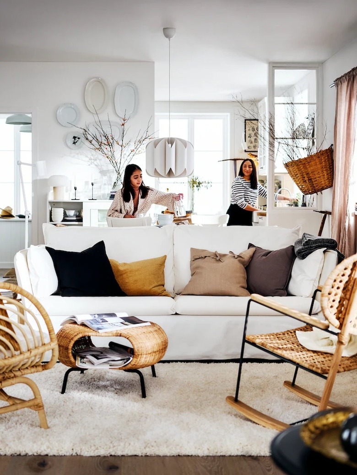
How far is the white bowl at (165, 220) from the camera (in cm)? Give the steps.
Endpoints: (157, 220), (173, 220)
Actual size ~ 15.7 cm
Size in the image = 173 - 157 = 16 px
Focal length ~ 510 px
Distance from the camera = focal length * actual size / size in the image = 510 * 15.7 / 16 = 500.4 cm
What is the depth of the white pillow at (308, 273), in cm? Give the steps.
Endpoints: (317, 249), (306, 297)
Actual size ~ 32.3 cm
Size in the image = sqrt((317 - 306)**2 + (297 - 249)**2) = 49 px
Distance from the camera = focal length * actual size / size in the image = 510 * 32.3 / 49 = 336.2 cm
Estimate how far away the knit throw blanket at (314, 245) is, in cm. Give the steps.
Endpoints: (294, 250), (343, 255)
Actual size ~ 33.4 cm
Size in the image = sqrt((343 - 294)**2 + (255 - 250)**2) = 49 px
Distance from the camera = focal length * actual size / size in the image = 510 * 33.4 / 49 = 347.6 cm
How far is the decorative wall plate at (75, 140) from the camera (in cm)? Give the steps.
Endpoints: (65, 141), (82, 141)
Actual size ~ 24.3 cm
Size in the image = 82 - 65 = 17 px
Distance from the camera = focal length * actual size / size in the image = 510 * 24.3 / 17 = 729.0 cm
